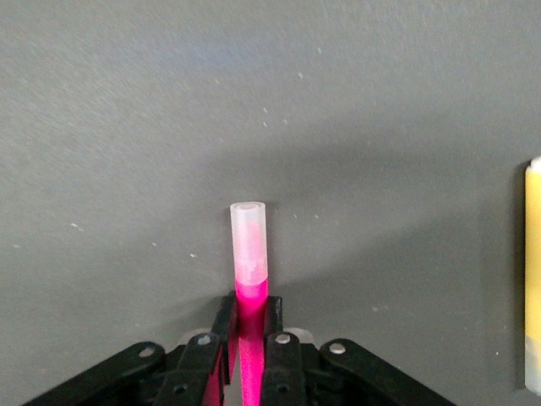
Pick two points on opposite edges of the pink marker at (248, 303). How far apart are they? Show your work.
True span ≈ 1.3 cm
Endpoints: (237, 304), (264, 303)
Span in the image = sqrt((264 - 237)^2 + (304 - 303)^2) = 27 px
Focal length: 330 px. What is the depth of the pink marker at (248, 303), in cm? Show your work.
Distance from the camera = focal length * true span / span in the image = 330 * 1.3 / 27 = 15.9 cm
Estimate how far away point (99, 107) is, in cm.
14.2
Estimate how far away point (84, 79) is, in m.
0.139
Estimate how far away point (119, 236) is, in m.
0.156
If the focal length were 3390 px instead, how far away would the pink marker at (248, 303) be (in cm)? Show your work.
Distance from the camera = focal length * true span / span in the image = 3390 * 1.3 / 27 = 163.2 cm
